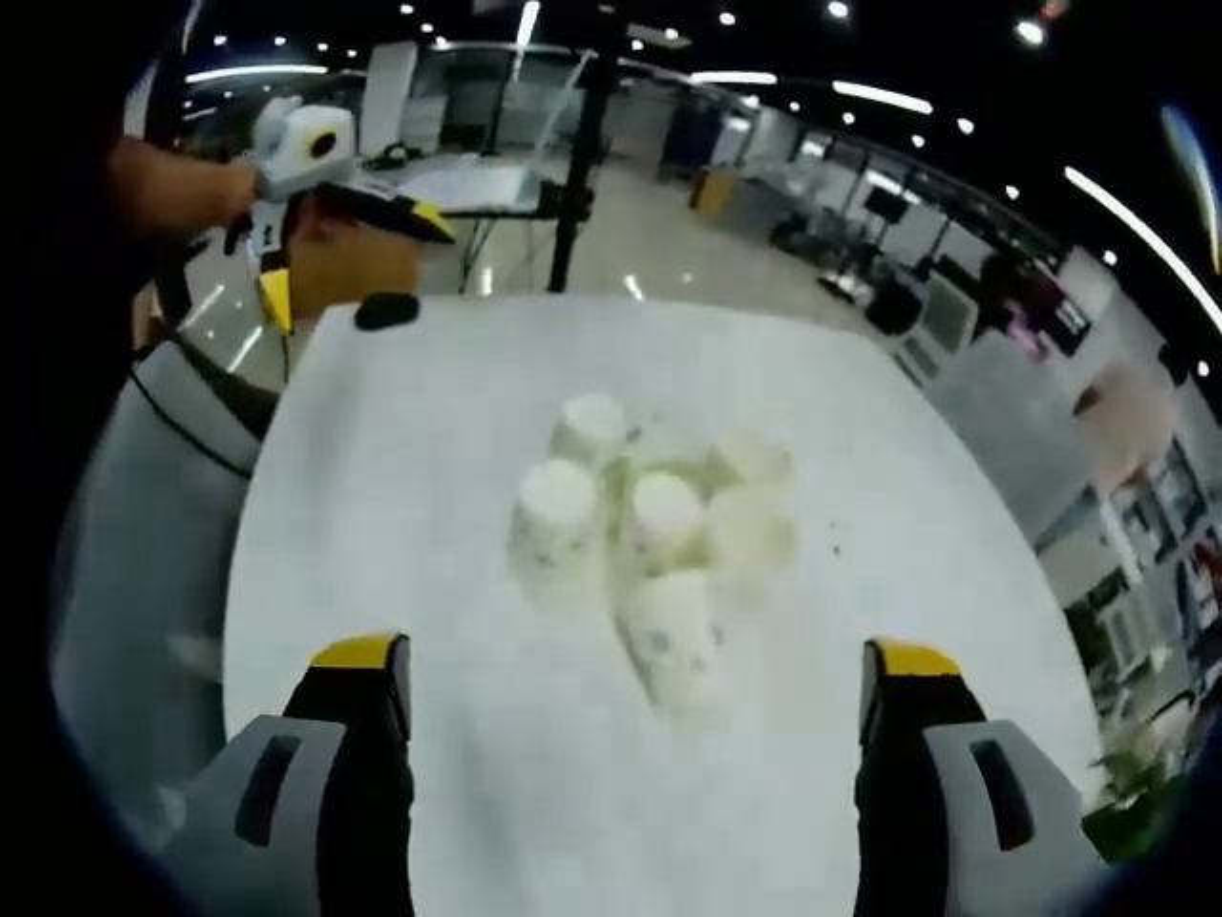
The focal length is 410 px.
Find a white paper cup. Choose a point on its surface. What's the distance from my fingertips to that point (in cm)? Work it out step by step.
Where the fingertips would meet: pixel (664, 629), depth ~ 12.8 cm
White paper cup: pixel (592, 430), depth ~ 30.2 cm
Forward = object depth - fingertip depth = 30.2 - 12.8 = 17.4 cm
Right of the fingertips ~ -4.0 cm
Down from the fingertips ~ -8.1 cm
Straight-line distance = sqrt(forward**2 + right**2 + down**2) = sqrt(17.4**2 + (-4.0)**2 + (-8.1)**2) = 19.6 cm
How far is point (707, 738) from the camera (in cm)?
24.1
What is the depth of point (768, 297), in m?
3.213
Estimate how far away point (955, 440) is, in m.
0.692
